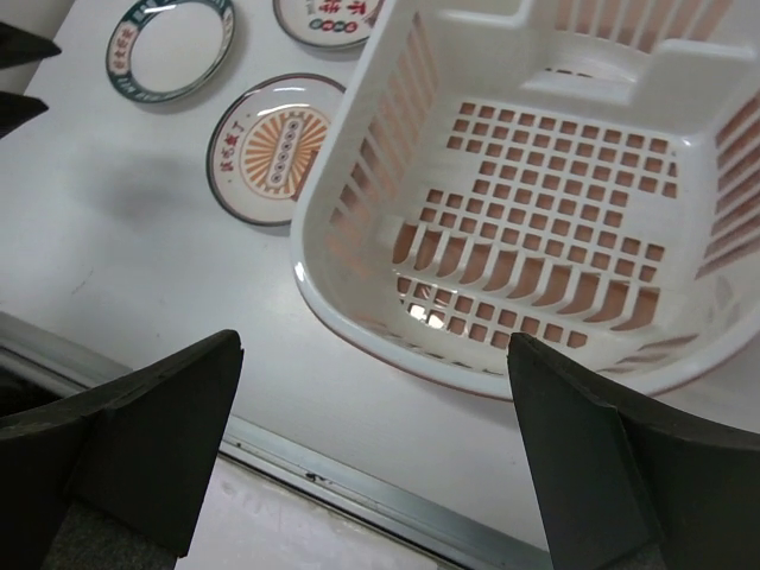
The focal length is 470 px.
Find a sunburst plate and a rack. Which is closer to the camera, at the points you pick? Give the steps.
Sunburst plate: pixel (270, 145), depth ~ 56.5 cm
Rack: pixel (558, 190), depth ~ 46.0 cm
Depths: 46.0 < 56.5
Answer: rack
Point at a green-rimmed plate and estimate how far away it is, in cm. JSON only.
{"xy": [170, 44], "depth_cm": 65.0}
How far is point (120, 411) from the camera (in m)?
0.084
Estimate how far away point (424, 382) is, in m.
0.455
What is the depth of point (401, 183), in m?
0.482
